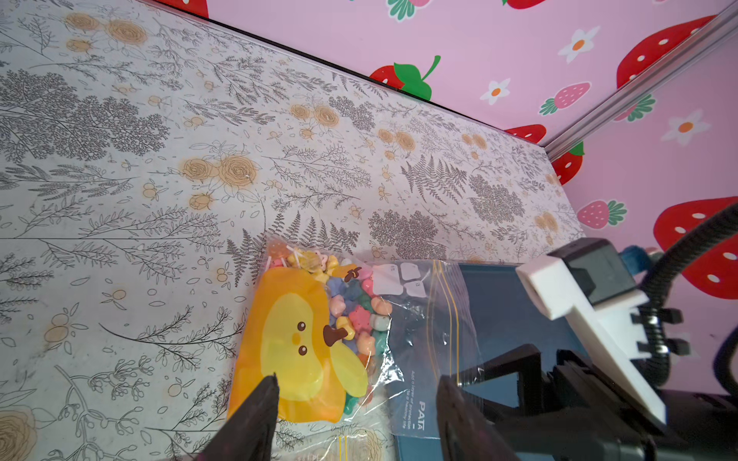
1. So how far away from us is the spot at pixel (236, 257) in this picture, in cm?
Roughly 26.8 cm.
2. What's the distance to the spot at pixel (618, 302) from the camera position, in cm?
Roughly 13.8 cm.
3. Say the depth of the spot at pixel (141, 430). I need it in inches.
Roughly 7.6 in.
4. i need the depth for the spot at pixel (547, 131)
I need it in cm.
Roughly 68.6 cm.
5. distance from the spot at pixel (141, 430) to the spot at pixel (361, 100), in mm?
Roughly 477 mm.
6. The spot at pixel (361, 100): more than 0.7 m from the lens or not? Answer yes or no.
No.
